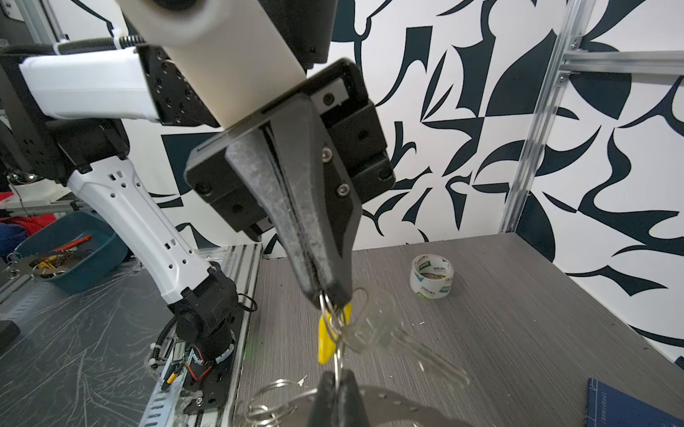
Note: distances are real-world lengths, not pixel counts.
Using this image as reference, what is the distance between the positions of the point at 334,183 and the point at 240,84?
0.060 meters

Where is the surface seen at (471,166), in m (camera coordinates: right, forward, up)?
(0.349, 0.751, 0.118)

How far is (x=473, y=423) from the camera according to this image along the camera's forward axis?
1.220 ft

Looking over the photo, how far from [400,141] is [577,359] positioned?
0.527 meters

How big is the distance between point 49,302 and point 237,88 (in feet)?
2.519

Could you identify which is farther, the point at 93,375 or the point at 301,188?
the point at 93,375

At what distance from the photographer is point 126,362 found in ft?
1.490

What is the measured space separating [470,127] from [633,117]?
0.932 ft

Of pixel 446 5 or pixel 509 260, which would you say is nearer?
pixel 446 5

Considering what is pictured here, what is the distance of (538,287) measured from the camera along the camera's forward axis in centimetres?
59.7

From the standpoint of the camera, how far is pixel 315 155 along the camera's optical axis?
0.368ft

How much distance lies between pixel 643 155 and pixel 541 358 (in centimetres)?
39.5

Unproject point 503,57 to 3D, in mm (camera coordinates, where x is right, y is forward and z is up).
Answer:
(362, 640, 327)

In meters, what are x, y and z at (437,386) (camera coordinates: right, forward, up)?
(0.148, 0.415, -0.254)

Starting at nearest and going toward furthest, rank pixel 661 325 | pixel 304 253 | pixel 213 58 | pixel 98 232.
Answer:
pixel 304 253 → pixel 213 58 → pixel 661 325 → pixel 98 232

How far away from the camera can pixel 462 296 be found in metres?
0.577

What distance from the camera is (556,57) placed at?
0.644m

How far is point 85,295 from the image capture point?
0.586m

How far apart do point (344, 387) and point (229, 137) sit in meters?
0.115

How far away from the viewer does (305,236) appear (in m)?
0.095

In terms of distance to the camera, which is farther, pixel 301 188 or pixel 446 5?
pixel 446 5

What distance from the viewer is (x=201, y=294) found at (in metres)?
0.392

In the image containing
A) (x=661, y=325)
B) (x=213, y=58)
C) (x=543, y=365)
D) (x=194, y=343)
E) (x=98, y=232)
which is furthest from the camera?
(x=98, y=232)
